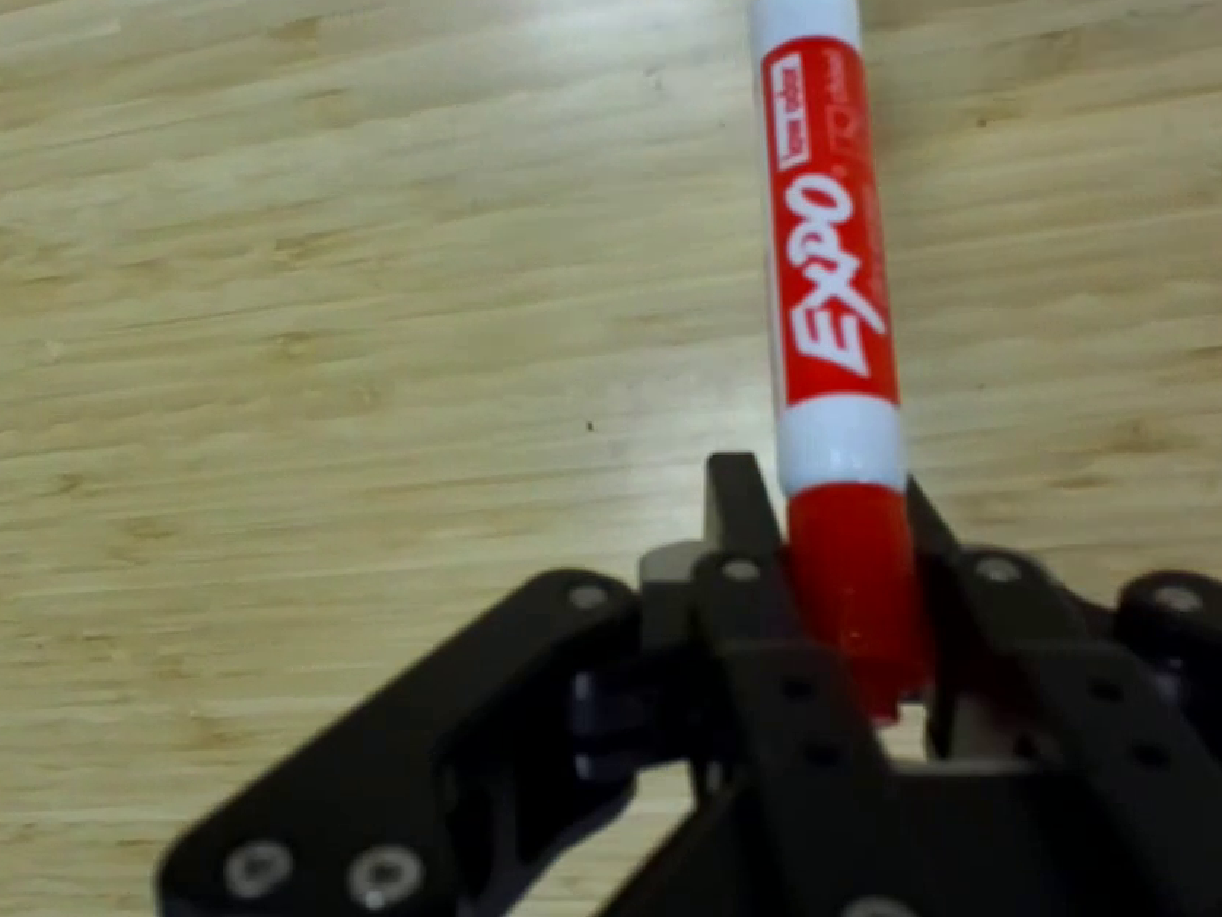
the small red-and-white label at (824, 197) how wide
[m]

0.016 m.

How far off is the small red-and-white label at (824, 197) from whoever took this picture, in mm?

163 mm.

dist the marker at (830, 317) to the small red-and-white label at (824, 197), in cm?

2.1 cm.

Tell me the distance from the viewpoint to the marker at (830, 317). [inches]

6.1 in.

